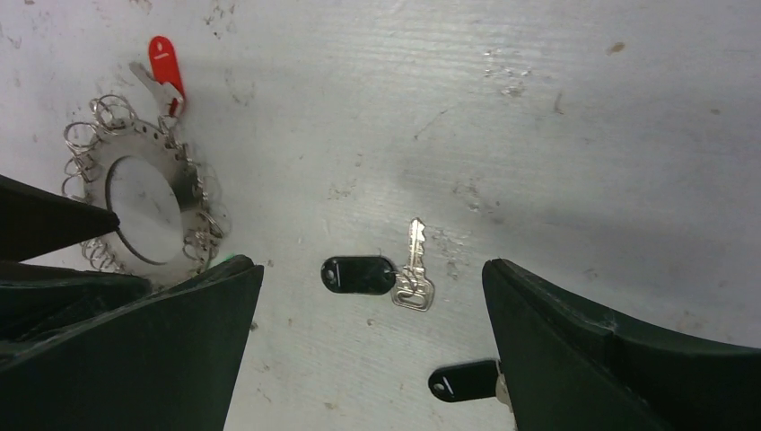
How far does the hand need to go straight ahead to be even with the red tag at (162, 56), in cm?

15.8

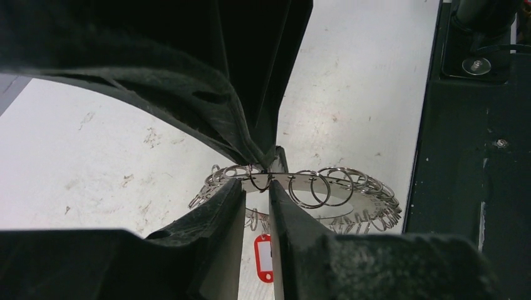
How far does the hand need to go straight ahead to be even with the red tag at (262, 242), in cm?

3.2

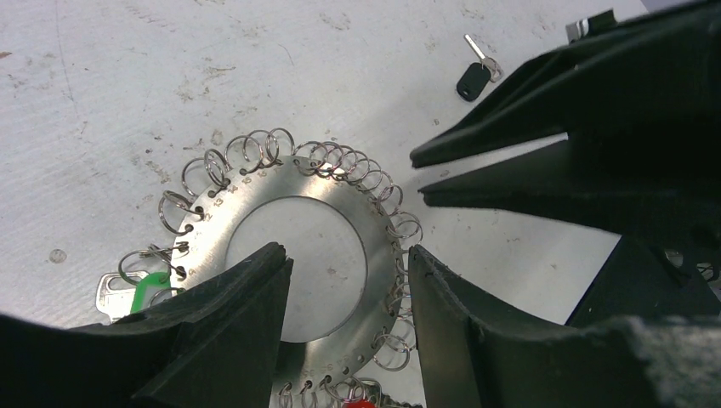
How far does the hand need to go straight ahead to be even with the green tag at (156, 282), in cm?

0.6

